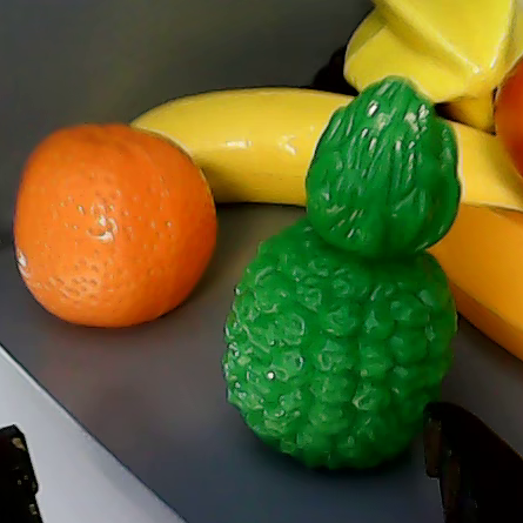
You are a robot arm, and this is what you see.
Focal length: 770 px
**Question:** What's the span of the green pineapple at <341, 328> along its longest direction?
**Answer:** Around 2.4 in long.

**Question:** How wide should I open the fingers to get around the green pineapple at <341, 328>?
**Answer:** Best guess: 1.3 in.

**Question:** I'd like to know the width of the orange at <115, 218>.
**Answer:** My estimate is 1.9 in.

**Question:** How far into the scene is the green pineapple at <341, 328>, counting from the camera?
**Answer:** About 4.7 in.

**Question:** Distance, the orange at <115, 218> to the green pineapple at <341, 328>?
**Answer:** Close to 2.9 in.

